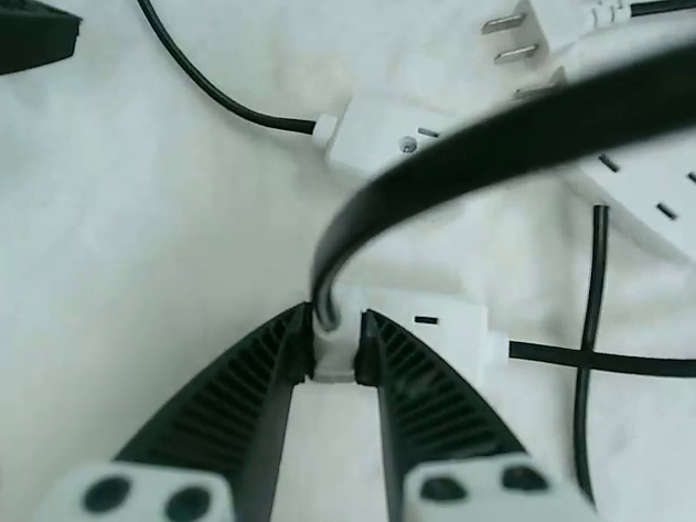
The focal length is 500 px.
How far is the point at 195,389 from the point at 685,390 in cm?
15.5

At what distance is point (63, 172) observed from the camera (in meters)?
0.193

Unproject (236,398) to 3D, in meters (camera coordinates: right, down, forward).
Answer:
(-0.022, 0.027, 0.097)

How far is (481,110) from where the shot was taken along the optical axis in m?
0.189

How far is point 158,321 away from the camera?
17.8 cm

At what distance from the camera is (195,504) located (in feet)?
0.239

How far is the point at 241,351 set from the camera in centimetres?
11.1

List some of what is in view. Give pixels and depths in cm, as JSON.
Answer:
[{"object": "slotted white socket", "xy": [384, 135], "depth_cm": 17.9}, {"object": "white plug", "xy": [338, 352], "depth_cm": 12.6}, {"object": "loose plug", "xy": [544, 23], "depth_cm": 18.5}]

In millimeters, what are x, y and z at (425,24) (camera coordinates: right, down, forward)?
(31, -94, 198)

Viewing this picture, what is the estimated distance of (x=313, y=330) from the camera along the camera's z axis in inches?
4.97

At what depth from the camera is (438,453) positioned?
0.084m

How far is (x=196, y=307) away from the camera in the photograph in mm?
178

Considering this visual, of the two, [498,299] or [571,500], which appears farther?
[498,299]

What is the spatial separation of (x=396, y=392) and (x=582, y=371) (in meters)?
0.090

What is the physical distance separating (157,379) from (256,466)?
9.9cm

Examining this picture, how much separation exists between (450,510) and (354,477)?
0.328 feet

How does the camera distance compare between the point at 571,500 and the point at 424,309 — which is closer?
the point at 571,500

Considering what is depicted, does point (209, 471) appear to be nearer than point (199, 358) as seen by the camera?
Yes
